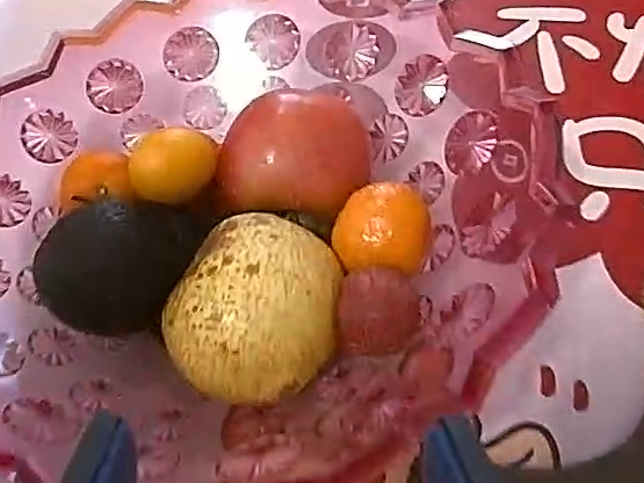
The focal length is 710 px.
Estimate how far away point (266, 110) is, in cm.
29.0
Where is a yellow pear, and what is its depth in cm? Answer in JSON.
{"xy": [254, 308], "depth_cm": 23.4}
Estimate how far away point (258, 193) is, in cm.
28.1
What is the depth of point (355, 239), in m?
0.262
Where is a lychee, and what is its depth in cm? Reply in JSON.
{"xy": [378, 310], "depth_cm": 24.3}
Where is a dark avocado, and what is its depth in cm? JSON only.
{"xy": [103, 261], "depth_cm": 26.9}
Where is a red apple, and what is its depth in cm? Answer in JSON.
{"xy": [295, 151], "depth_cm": 28.0}
